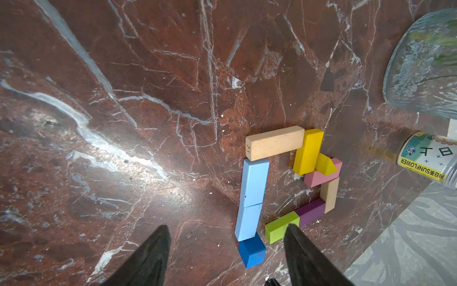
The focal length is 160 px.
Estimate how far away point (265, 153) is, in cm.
19.0
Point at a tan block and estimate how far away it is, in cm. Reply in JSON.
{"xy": [329, 188], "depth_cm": 27.7}
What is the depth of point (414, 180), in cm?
47.9
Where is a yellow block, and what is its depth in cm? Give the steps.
Location: (305, 161)
Endpoints: (301, 175), (314, 128)
Apparent size = sqrt((314 - 301)^2 + (175 - 128)^2) = 49 px
Physical size ≈ 6.4 cm
Distance from the camera = focal length * physical size / apparent size = 160 * 6.4 / 49 = 20.9 cm
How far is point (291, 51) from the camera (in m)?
0.17
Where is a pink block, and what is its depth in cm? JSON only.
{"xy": [315, 178], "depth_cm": 24.7}
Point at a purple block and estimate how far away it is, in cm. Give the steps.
Location: (311, 211)
Endpoints: (307, 203), (315, 219)
Apparent size = sqrt((315 - 307)^2 + (219 - 203)^2) = 18 px
Physical size ≈ 3.4 cm
Distance from the camera = focal length * physical size / apparent size = 160 * 3.4 / 18 = 30.2 cm
